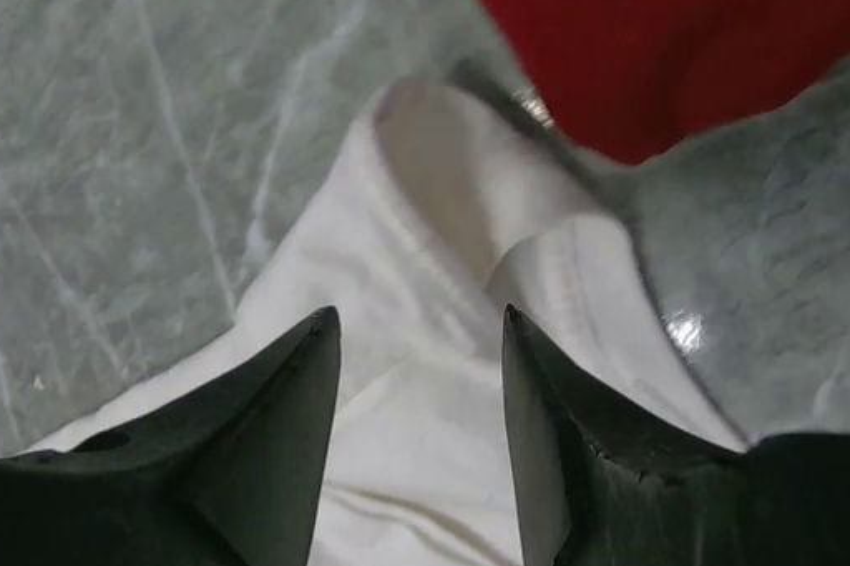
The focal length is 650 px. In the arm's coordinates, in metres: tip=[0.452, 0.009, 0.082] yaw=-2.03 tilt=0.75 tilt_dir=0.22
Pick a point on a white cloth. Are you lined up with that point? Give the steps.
White cloth: at (440, 219)
Spot straight below the gripper: (522, 253)
Gap right in the picture: about -0.017 m
Gap up in the picture: about 0.012 m
Picture right, in the arm's axes = (cos(yaw), sin(yaw)) = (cos(-2.03), sin(-2.03)) = (-0.443, -0.896)
Picture up, in the arm's axes = (-sin(yaw), cos(yaw)) = (0.896, -0.443)
Move = gap right * picture right + gap up * picture up = -0.017 * (-0.443, -0.896) + 0.012 * (0.896, -0.443) = (0.018, 0.010) m
New position = tip + move = (0.452, 0.009) + (0.018, 0.010) = (0.470, 0.019) m
Length of the move = sqrt(0.018^2 + 0.010^2) = 0.021 m
Lined up (within 0.02 m)? 0.021 >= 0.02, so no
